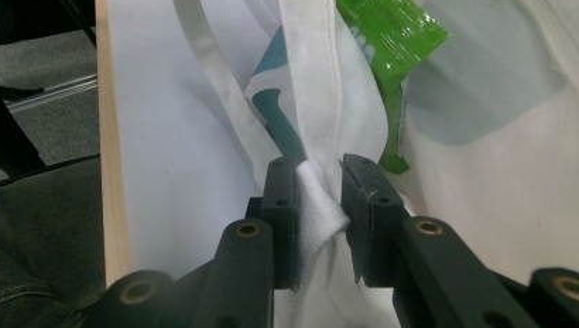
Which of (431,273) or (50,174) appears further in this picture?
(50,174)

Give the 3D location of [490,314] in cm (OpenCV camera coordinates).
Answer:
(3.2, 2.4, 4.8)

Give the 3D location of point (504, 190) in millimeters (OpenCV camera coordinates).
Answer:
(135, 16, 190)

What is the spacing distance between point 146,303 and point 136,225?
0.212 meters

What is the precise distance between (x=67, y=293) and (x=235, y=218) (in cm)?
24.5

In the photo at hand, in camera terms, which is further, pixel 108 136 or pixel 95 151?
pixel 95 151

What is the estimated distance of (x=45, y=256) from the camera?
333 mm

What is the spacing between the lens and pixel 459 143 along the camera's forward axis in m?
0.211

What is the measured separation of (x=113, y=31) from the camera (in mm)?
389

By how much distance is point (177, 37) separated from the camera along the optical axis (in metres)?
0.373

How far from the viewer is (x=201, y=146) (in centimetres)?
28.0

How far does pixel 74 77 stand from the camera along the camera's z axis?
4.362ft

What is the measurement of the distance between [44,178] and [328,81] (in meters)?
0.422

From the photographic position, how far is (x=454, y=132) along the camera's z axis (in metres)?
0.214

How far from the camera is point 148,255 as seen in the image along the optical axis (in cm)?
22.8

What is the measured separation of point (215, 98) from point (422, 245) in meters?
0.283

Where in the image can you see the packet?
(389, 36)

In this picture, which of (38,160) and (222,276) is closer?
(222,276)
